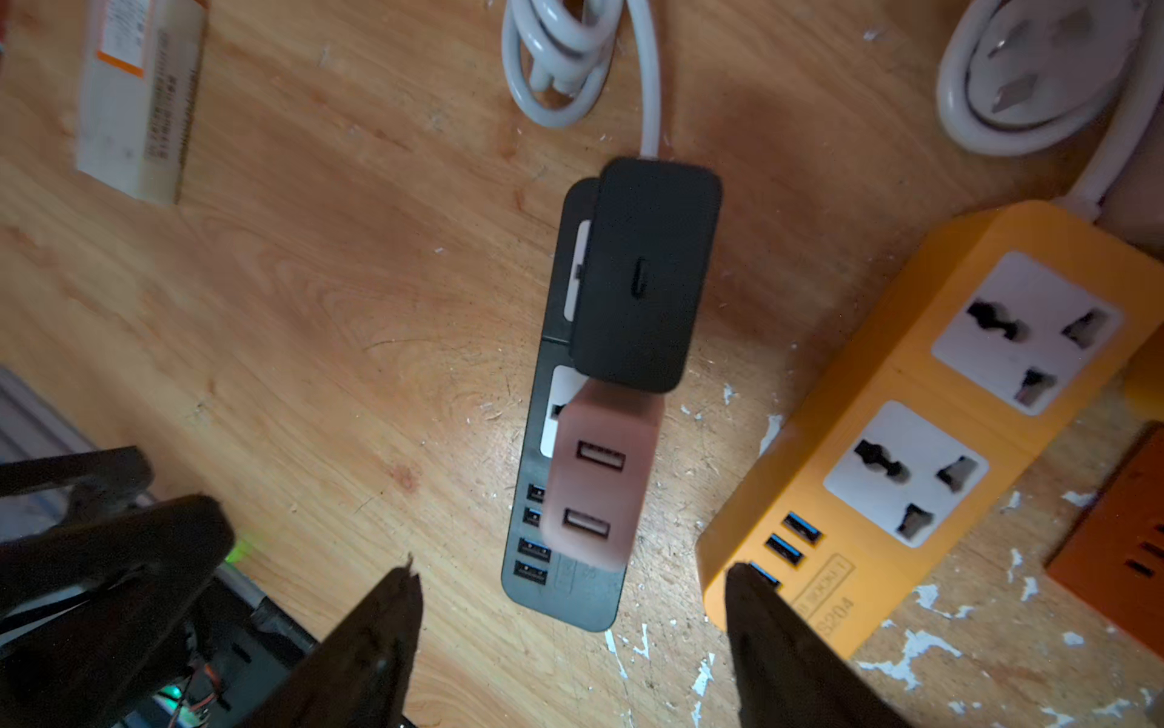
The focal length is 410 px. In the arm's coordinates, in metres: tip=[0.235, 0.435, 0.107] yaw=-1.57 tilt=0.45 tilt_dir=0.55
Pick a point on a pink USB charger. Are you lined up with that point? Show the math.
Pink USB charger: pixel (599, 478)
Where the gripper would land: (585, 555)
Error right in the image ~ 0.004 m
Error up in the image ~ 0.020 m
Image right, in the arm's axes = (cos(yaw), sin(yaw)) = (cos(-1.57), sin(-1.57)) = (0.001, -1.000)
Image up, in the arm's axes = (-sin(yaw), cos(yaw)) = (1.000, 0.001)
Move = error right * image right + error up * image up = 0.004 * (0.001, -1.000) + 0.020 * (1.000, 0.001) = (0.020, -0.004) m
New position = tip + move = (0.235, 0.435) + (0.020, -0.004) = (0.255, 0.431) m
Length of the move = sqrt(0.020**2 + (-0.004)**2) = 0.02040 m
Lined up (within 0.02 m)? 0.02040 >= 0.02, so no
